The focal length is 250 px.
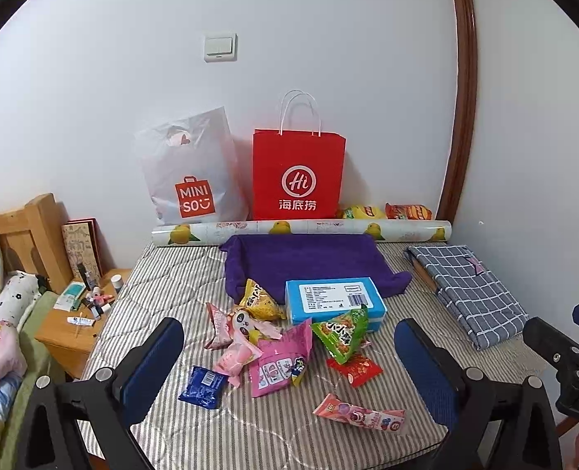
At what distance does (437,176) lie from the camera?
0.795 meters

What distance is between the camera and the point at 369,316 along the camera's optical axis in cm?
37.4

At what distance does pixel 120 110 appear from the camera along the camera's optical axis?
1.831ft

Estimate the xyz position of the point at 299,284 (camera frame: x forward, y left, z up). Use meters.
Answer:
(0.419, -0.017, -0.082)

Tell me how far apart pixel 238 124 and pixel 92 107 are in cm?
48.7

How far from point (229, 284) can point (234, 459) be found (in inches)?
11.58

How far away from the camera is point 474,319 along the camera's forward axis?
37.5 cm

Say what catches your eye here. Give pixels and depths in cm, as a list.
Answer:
- purple cloth (305,259): 58.4 cm
- small blue packet (202,381): 28.5 cm
- patterned roll (302,229): 62.6 cm
- green triangular packet (343,334): 31.1 cm
- striped counter (162,275): 50.5 cm
- long pink stick pack (359,412): 24.7 cm

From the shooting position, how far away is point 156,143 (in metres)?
0.503

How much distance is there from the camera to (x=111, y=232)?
0.726 metres

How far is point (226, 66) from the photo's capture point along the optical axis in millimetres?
561

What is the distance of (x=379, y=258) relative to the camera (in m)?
0.558

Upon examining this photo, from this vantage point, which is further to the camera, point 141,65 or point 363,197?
point 363,197

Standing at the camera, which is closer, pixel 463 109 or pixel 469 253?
pixel 469 253

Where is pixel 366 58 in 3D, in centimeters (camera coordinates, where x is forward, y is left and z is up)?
(58.7, -22.4, 52.4)

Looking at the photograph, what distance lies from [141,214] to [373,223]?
2.321ft

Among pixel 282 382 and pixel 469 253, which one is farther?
pixel 469 253

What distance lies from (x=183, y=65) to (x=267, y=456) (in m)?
0.842
